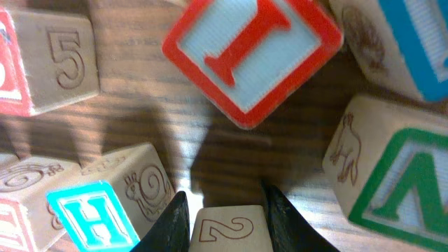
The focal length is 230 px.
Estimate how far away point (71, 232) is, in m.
0.085
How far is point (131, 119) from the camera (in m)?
0.098
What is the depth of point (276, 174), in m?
0.093
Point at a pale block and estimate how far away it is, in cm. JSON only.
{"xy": [231, 227], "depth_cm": 8.5}
